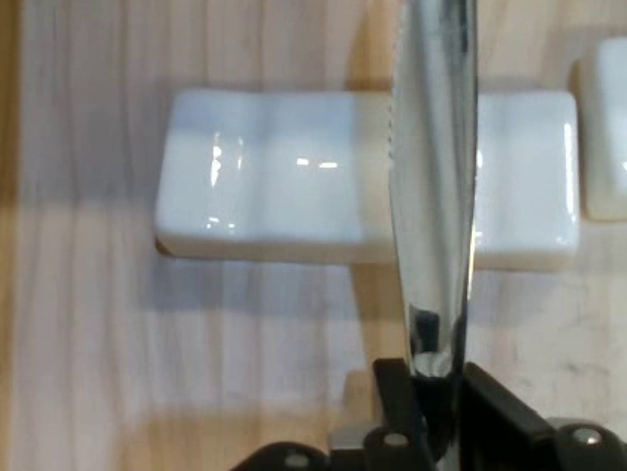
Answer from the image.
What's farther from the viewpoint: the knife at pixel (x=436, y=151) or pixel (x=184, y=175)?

Pixel (x=184, y=175).

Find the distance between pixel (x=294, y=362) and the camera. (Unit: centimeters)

Maybe 24 centimeters.

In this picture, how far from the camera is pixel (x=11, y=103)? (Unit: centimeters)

I'd say 26 centimeters.

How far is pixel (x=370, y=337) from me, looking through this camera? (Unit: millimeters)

Roughly 241 millimeters.

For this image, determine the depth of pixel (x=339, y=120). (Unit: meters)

Pixel (x=339, y=120) sits about 0.24 meters away.

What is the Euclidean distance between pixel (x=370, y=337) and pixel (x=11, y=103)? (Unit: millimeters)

Straight line: 125 millimeters.

